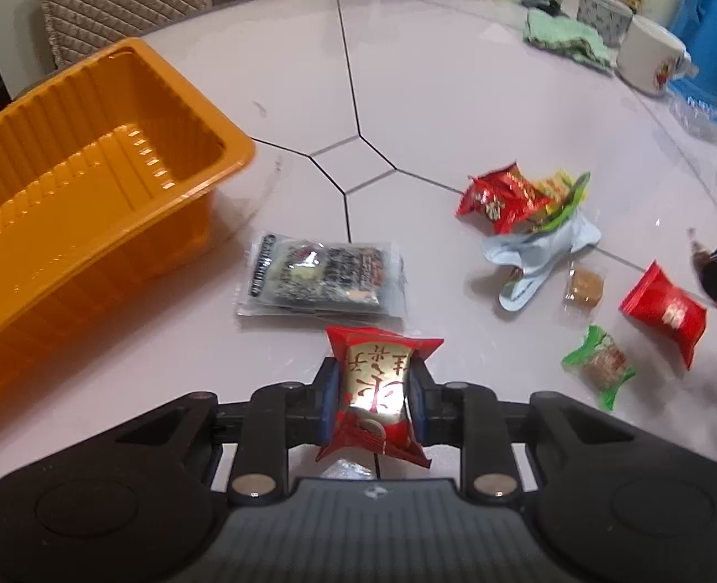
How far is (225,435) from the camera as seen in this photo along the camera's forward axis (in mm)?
92

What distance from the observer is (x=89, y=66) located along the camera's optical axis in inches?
9.45

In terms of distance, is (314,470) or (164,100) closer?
(314,470)

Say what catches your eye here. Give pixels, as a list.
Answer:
- red-gold snack (376, 391)

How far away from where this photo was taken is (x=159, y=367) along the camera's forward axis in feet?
0.659

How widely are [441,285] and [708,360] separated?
0.700 feet

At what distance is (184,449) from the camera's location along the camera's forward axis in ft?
0.233

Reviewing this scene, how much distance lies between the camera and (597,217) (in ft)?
0.902

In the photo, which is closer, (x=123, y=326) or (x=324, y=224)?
(x=123, y=326)

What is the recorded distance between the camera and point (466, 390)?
3.99 inches

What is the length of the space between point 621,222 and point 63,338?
0.401 metres

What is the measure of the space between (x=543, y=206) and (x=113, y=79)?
1.130 ft

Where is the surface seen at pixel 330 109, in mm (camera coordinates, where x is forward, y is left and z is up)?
(316, 24, 149)

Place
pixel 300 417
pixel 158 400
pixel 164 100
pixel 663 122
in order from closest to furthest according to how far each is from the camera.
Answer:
pixel 300 417 → pixel 158 400 → pixel 164 100 → pixel 663 122

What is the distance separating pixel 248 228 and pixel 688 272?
1.107 ft

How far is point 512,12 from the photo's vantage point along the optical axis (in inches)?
19.15

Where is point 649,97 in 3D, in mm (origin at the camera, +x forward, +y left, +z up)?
(400, -386, 252)

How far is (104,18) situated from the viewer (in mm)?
714
